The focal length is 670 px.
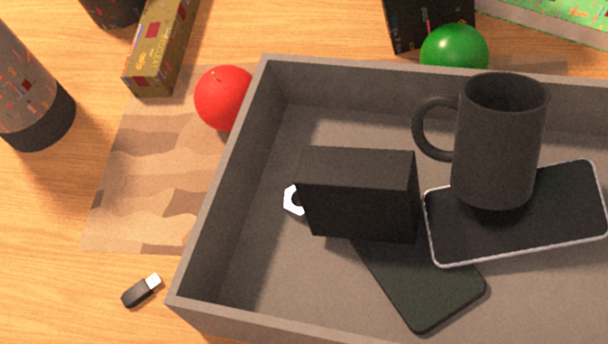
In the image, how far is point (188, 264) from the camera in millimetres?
560

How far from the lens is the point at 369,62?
62.0 centimetres

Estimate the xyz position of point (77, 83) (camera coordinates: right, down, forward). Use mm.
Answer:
(-268, -104, 813)

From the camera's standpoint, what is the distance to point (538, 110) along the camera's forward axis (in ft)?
1.569

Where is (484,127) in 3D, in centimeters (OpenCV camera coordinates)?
(13.2, -3.2, 48.8)

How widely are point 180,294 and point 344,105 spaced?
255mm

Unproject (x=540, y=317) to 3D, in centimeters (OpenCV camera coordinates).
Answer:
(19.2, 11.7, 53.5)

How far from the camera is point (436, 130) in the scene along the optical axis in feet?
2.133

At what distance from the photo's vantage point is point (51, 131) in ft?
2.494

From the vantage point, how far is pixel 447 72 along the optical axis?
592 millimetres

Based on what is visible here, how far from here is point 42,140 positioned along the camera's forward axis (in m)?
0.761

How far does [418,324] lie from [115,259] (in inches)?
12.11

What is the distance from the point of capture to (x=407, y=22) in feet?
2.216

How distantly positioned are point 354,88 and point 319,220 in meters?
0.145

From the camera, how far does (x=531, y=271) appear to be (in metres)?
0.556

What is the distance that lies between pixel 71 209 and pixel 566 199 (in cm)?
49.1
